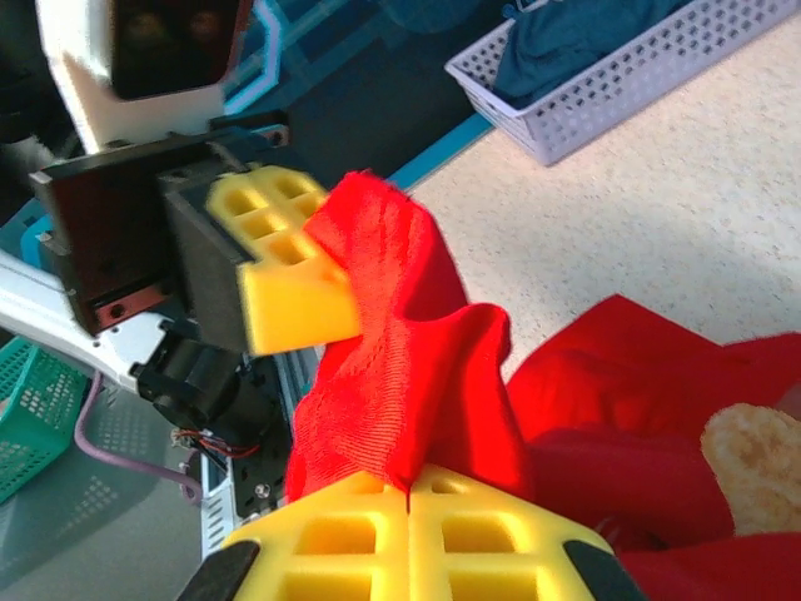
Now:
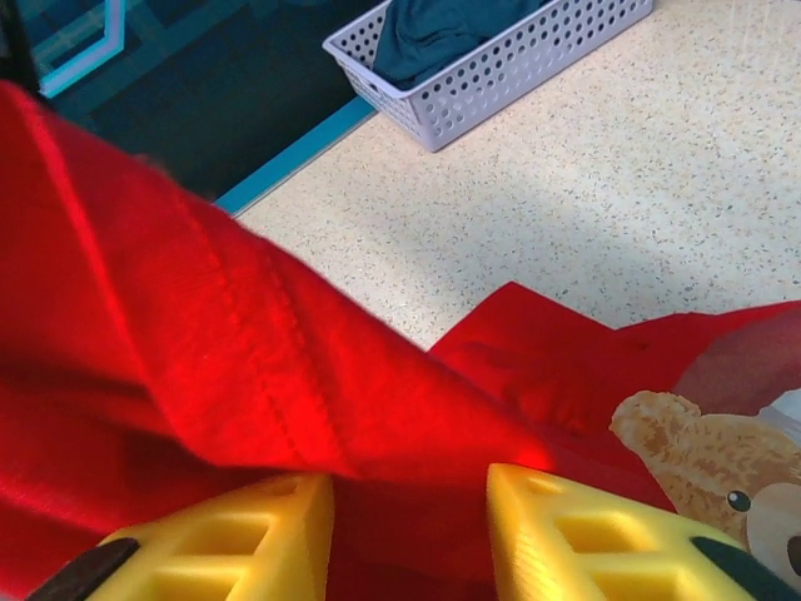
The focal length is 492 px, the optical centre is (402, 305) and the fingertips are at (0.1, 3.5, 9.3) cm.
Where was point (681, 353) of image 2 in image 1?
[789, 370]
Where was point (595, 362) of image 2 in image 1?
[693, 374]
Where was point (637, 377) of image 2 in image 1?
[738, 390]
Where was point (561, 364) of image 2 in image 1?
[658, 375]
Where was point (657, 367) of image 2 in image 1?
[760, 382]
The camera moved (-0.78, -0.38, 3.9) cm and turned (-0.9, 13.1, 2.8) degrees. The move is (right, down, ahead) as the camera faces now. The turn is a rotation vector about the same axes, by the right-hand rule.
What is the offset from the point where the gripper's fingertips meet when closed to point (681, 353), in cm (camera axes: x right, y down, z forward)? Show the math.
In image 1: (789, 370)
Lens distortion: small
Corrected for the turn = (789, 370) rotated by (0.9, -13.1, -2.8) degrees = (634, 340)
Shift in x = 634 - 681 = -47 px
Pixels from centre = 634 - 402 = 232 px
Depth = (focal length * move right - pixels from centre * move ahead) / shift = (492 * (-0.78) - 232 * 3.9) / (-47) = (-383.76 - 904.8) / (-47) = -1288.56 / (-47) = 27.4 cm
Right of the camera ≈ 15.7 cm
Down from the camera ≈ 2.7 cm
From the fingertips = (right, down, depth) - fingertips = (15.7, 2.7, 27.4) - (0.1, 3.5, 9.3) = (15.6, -0.8, 18.1) cm
Is that point where the fingertips would close? no
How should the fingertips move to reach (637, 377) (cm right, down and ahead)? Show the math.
In image 1: (738, 390)
Lens distortion: small
Corrected for the turn = (738, 390) rotated by (0.9, -13.1, -2.8) degrees = (596, 361)
Shift in x = 596 - 637 = -41 px
Pixels from centre = 596 - 402 = 194 px
Depth = (focal length * move right - pixels from centre * move ahead) / shift = (492 * (-0.78) - 194 * 3.9) / (-41) = (-383.76 - 756.6) / (-41) = -1140.36 / (-41) = 27.8 cm
Right of the camera = (x - centre x) * depth / focal length = (637 - 402) * 27.8 / 492 = 13.3 cm
Down from the camera = (y - centre y) * depth / focal length = (377 - 305) * 27.8 / 492 = 4.1 cm
From the fingertips = (right, down, depth) - fingertips = (13.3, 4.1, 27.8) - (0.1, 3.5, 9.3) = (13.2, 0.6, 18.5) cm
Is that point where the fingertips would close? no
